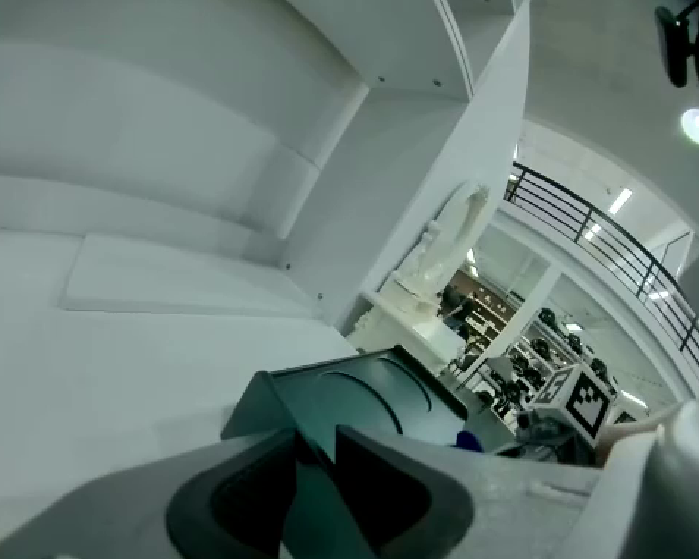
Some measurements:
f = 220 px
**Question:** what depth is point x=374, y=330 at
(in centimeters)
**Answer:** 94.3 centimeters

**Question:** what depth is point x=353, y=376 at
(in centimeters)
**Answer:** 18.6 centimeters

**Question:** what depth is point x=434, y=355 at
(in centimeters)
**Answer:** 84.3 centimeters

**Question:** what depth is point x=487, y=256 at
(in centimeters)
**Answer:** 412.2 centimeters

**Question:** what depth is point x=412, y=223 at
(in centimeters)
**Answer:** 92.7 centimeters

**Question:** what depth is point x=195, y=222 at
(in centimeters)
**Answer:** 34.4 centimeters

